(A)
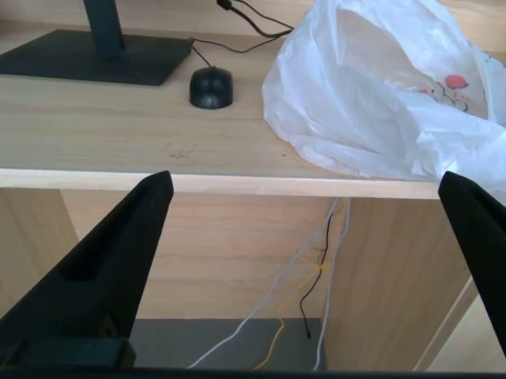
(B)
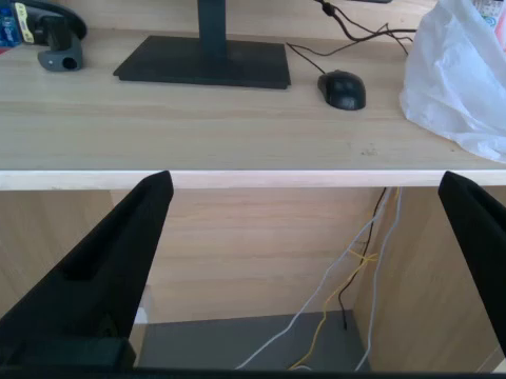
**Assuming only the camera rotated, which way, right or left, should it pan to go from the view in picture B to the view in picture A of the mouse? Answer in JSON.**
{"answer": "right"}

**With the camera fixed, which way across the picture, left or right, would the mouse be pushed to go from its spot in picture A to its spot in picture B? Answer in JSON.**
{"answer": "right"}

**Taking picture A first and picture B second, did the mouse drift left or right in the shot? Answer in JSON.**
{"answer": "right"}

